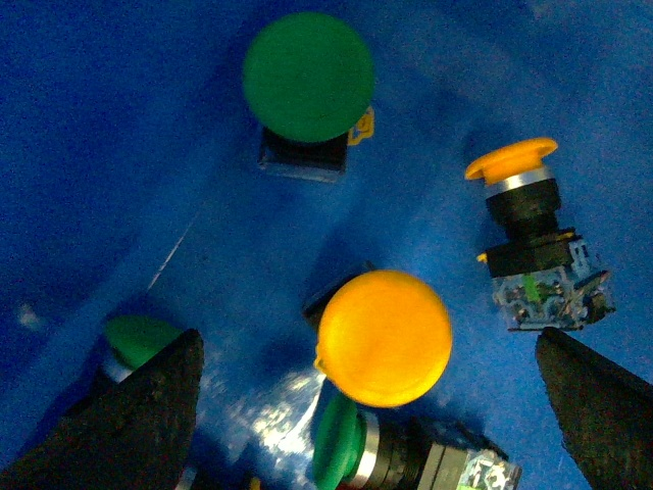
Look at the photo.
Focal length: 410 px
**Question:** How much is the distance from point [169, 303] to point [212, 59], in centimetres? Answer in JSON.
**Answer:** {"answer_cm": 11.4}

**Question:** How far would I have to move to get from point [597, 112] to point [158, 262] in a straight line, in centimetres? Answer in JSON.
**Answer:** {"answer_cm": 23.8}

**Question:** For this image, is point [169, 303] less than 24 centimetres away from the camera? Answer in JSON.
**Answer:** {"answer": true}

**Question:** Is distance camera to point [158, 262] smaller than 30 centimetres? Answer in JSON.
**Answer:** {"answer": true}

**Question:** From the camera, how far is point [130, 206], in centimetres? Answer in JSON.
**Answer:** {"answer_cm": 17.4}

**Question:** Is point [597, 112] farther from the camera than point [157, 422]? Answer in JSON.
**Answer:** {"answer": true}

**Question:** What's the distance to point [212, 59] from the camera position, in centimetres? Answer in JSON.
**Answer:** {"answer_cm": 18.9}

